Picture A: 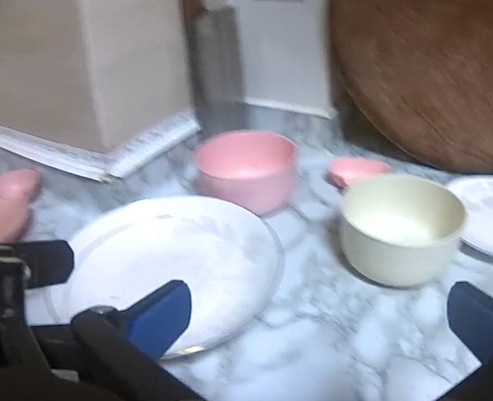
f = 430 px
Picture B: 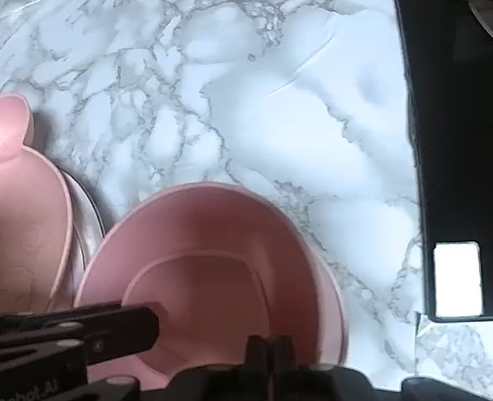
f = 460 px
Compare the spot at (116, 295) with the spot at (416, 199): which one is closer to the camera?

The spot at (116, 295).

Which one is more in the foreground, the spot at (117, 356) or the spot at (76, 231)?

The spot at (117, 356).

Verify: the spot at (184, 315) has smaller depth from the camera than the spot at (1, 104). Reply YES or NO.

YES.

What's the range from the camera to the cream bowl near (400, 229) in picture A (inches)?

16.6 inches.

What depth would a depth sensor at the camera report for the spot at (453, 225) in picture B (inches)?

9.2 inches.

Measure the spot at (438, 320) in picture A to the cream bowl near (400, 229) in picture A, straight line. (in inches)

4.7 inches.

